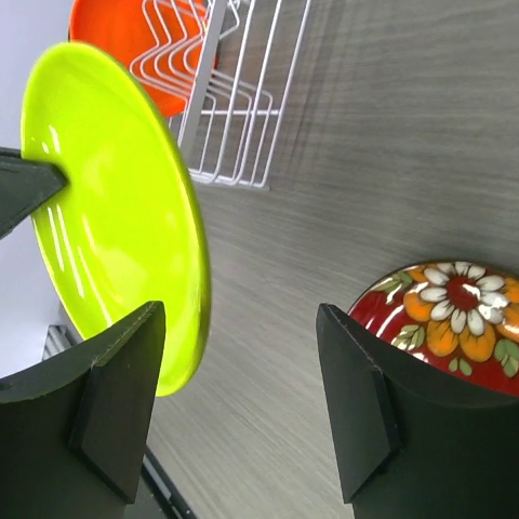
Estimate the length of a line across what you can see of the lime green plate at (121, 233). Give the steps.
Actual size ~ 14.2 cm
Opposite edges: (64, 44), (169, 393)
Size in the image = sqrt((169 - 64)**2 + (393 - 44)**2) = 364 px
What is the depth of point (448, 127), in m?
0.262
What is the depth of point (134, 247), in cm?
20.0
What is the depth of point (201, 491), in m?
0.414
